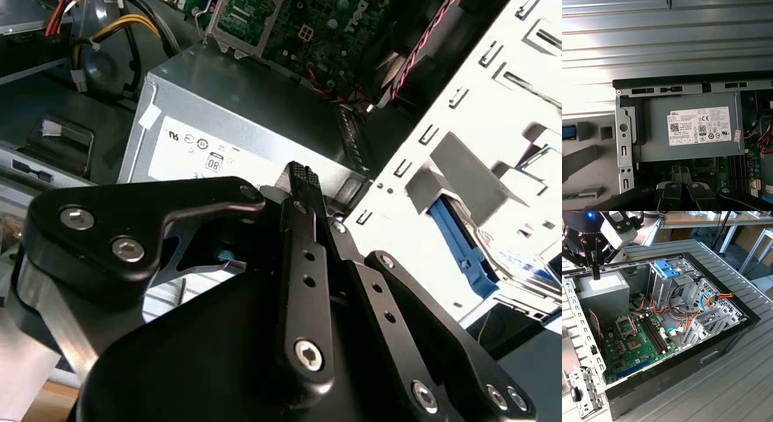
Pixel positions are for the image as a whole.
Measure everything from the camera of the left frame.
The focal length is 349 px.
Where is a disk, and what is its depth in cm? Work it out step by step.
Position in the image: (458, 246)
Endpoints: (452, 254), (473, 241)
Span in the image = √((473 − 452)² + (254 − 241)²) = 25 px
True span ≈ 2.0 cm
Depth = focal length × true span / span in the image = 349 × 2.0 / 25 = 27.9 cm
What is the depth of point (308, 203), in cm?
13.6
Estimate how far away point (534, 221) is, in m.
0.415
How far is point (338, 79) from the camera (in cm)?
31.2
